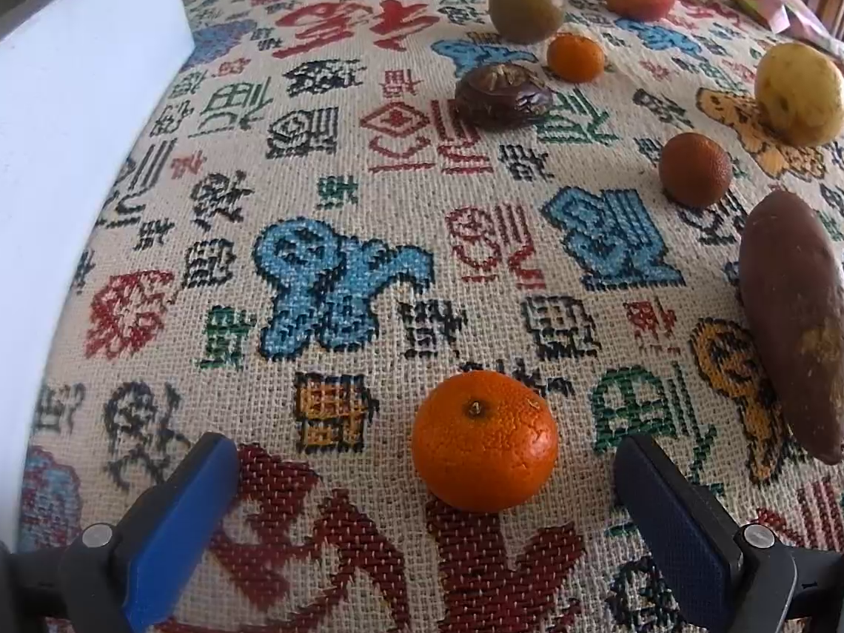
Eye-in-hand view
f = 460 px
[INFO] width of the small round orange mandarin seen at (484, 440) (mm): 32
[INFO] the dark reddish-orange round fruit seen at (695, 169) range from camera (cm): 15
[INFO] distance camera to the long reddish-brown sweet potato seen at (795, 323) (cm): 10
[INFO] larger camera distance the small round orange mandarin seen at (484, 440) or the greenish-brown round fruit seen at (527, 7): greenish-brown round fruit
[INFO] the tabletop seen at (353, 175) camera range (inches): 7
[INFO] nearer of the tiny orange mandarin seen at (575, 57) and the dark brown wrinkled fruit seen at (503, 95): dark brown wrinkled fruit
